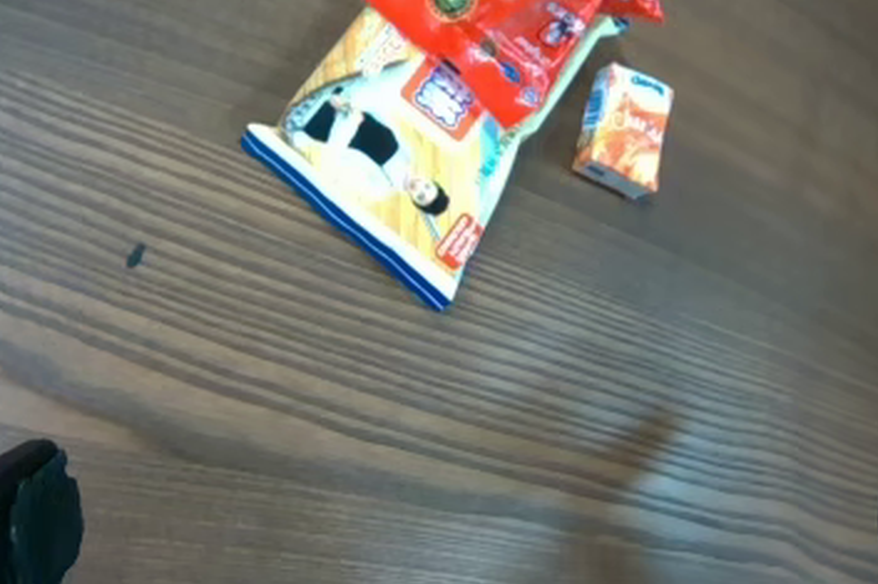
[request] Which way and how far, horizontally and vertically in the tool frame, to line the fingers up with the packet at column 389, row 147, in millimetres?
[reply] 47 millimetres left, then 87 millimetres down.
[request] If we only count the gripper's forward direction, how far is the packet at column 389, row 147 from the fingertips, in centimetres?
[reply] 31.1 centimetres.
